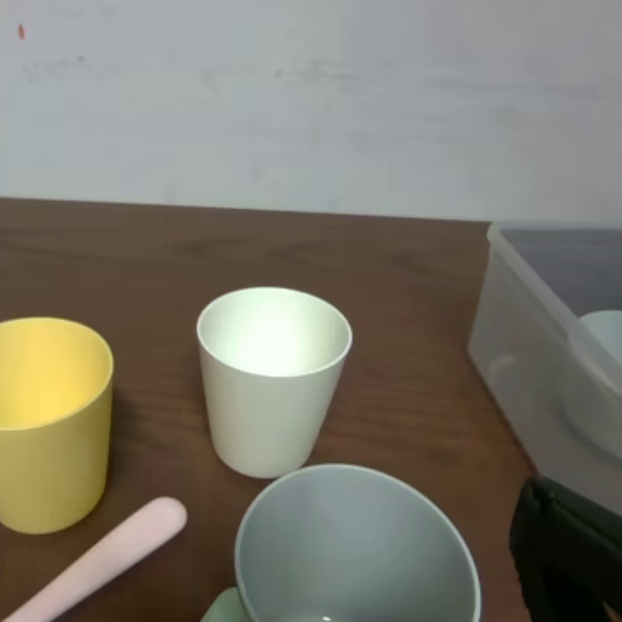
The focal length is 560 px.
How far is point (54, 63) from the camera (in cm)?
52.0
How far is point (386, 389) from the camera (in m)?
0.374
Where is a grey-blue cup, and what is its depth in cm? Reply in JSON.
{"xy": [351, 552], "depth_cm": 21.9}
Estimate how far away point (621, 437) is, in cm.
24.1
